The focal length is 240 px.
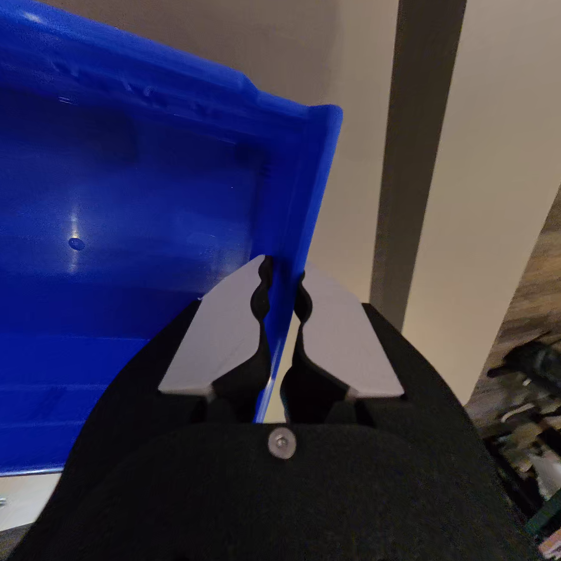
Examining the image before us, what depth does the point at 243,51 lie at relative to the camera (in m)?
0.15

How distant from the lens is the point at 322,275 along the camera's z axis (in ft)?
0.36

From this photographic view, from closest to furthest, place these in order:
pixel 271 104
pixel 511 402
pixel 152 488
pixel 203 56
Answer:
pixel 152 488
pixel 271 104
pixel 203 56
pixel 511 402

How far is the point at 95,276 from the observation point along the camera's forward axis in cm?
18.4

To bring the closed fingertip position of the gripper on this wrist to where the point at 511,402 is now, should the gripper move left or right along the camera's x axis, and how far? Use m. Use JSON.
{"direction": "right", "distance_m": 1.914}

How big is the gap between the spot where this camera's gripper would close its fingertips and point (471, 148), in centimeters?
19.7

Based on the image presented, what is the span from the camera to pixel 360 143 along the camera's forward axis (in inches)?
7.20

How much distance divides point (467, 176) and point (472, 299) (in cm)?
15.1

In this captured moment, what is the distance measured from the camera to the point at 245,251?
19.8 cm

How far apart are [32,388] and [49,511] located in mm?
197

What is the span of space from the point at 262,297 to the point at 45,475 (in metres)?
0.42

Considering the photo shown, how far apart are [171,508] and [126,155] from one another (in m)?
0.18

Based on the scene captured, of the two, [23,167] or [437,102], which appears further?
[437,102]

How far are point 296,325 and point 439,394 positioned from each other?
0.638 ft

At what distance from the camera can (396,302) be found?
0.27 metres

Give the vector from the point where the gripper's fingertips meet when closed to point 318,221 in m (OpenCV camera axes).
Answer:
(0.032, -0.041, 0.063)

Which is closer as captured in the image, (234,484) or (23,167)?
(234,484)

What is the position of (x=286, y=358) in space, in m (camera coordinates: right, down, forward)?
(0.007, 0.092, 0.275)

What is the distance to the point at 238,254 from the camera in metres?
0.20

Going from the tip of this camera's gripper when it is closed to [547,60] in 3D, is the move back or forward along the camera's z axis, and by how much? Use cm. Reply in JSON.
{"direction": "forward", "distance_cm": 3.5}

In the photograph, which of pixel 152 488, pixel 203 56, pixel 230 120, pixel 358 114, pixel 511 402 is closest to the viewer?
pixel 152 488

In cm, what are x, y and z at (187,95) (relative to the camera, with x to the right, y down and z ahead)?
(-3.9, -7.7, 9.8)

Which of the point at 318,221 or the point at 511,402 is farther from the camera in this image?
the point at 511,402

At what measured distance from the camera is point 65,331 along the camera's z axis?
199mm

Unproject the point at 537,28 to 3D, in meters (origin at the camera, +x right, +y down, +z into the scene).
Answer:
(0.183, -0.179, 0.167)

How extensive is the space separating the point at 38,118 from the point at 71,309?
134 mm

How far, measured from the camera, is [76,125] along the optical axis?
14.2cm
